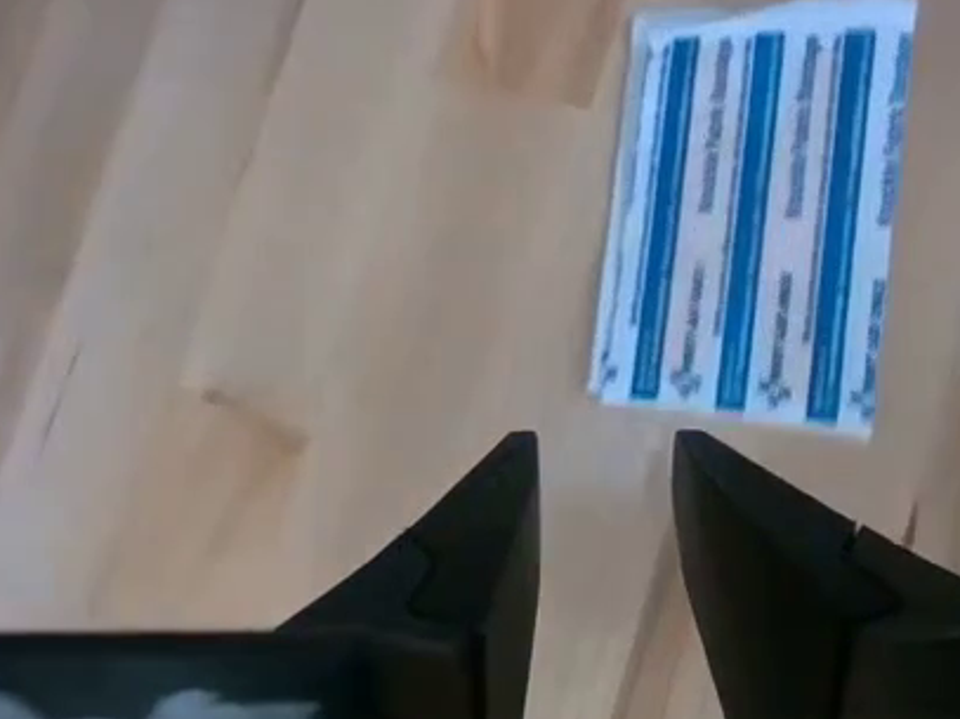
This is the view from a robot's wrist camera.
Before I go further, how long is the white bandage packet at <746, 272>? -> 90 millimetres
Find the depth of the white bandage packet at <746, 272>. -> 162 millimetres
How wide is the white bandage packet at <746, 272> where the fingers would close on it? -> 58 millimetres
